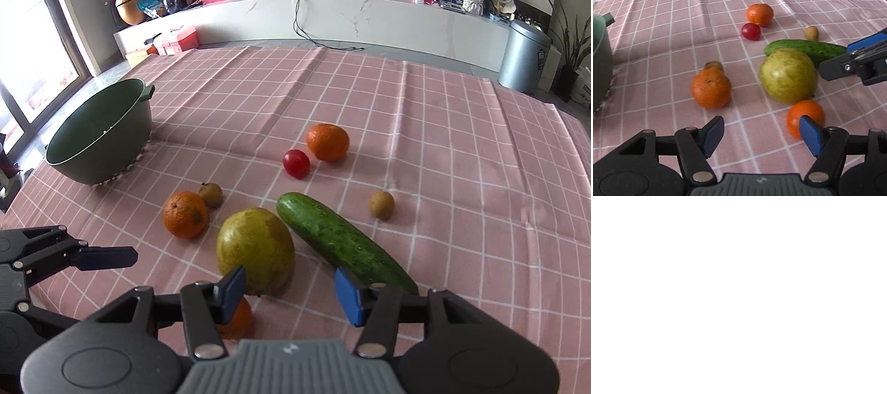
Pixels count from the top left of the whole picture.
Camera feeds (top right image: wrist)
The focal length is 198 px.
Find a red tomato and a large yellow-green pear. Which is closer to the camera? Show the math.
Red tomato: pixel (750, 31), depth ≈ 30.8 cm
Large yellow-green pear: pixel (788, 76), depth ≈ 20.4 cm
Compare the depths: 20.4 < 30.8
Closer to the camera: large yellow-green pear
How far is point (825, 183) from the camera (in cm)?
5.4
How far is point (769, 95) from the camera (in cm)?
25.0
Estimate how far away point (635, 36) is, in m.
0.32
